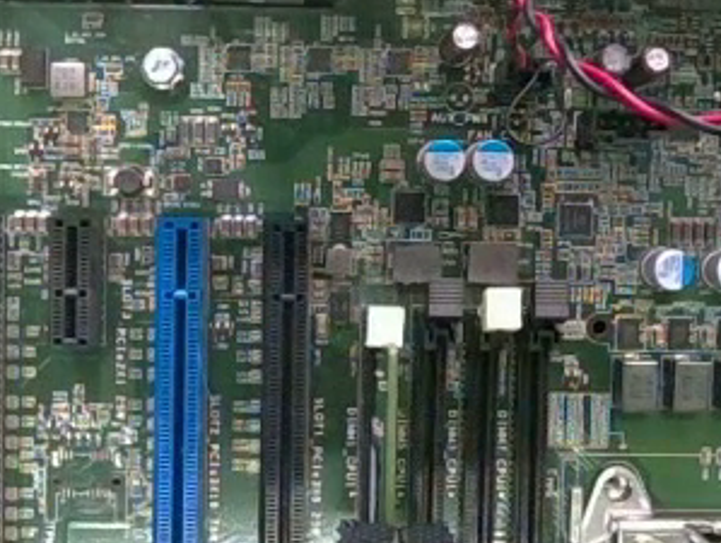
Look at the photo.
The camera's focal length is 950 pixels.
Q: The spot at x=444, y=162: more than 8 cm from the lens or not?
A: yes
